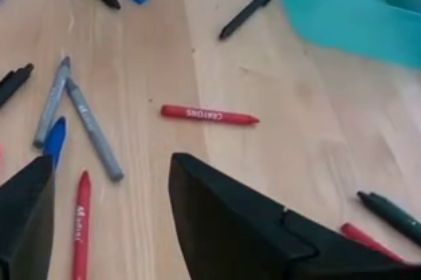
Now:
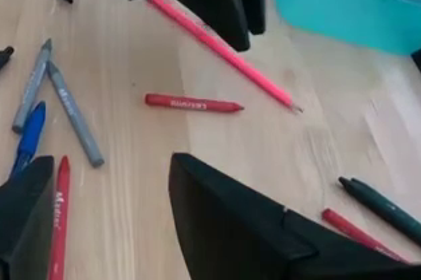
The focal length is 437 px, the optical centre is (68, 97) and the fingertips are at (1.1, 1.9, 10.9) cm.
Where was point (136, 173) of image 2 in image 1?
[154, 186]
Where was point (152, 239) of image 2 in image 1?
[171, 252]
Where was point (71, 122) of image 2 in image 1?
[91, 137]
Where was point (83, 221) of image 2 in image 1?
[104, 235]
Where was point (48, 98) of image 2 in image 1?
[68, 114]
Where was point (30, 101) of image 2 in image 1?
[50, 116]
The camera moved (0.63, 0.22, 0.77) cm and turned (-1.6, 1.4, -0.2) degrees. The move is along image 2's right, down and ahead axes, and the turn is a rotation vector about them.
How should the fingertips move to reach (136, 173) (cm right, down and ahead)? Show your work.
Match in image 1: (154, 186)
Lens distortion: small
Without the rotation = (154, 186) rotated by (1.6, -1.4, 0.2) degrees = (142, 173)
Shift in x = 142 - 136 = 6 px, too small to triangulate
Estimated depth: about 29.2 cm
Right of the camera = (x - centre x) * depth / focal length = (136 - 68) * 29.2 / 437 = 4.5 cm
Down from the camera = (y - centre y) * depth / focal length = (173 - 97) * 29.2 / 437 = 5.1 cm
From the fingertips = (right, down, depth) - fingertips = (4.5, 5.1, 29.2) - (1.1, 1.9, 10.9) = (3.4, 3.2, 18.3) cm
Would the fingertips close on that exact spot? no
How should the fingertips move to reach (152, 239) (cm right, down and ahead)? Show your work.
Match in image 1: (171, 252)
Lens distortion: small
Without the rotation = (171, 252) rotated by (1.6, -1.4, 0.2) degrees = (158, 238)
Shift in x = 158 - 152 = 6 px, too small to triangulate
Estimated depth: about 26.7 cm
Right of the camera = (x - centre x) * depth / focal length = (152 - 68) * 26.7 / 437 = 5.1 cm
Down from the camera = (y - centre y) * depth / focal length = (239 - 97) * 26.7 / 437 = 8.7 cm
From the fingertips = (right, down, depth) - fingertips = (5.1, 8.7, 26.7) - (1.1, 1.9, 10.9) = (4.0, 6.8, 15.8) cm
Would the fingertips close on that exact spot? no
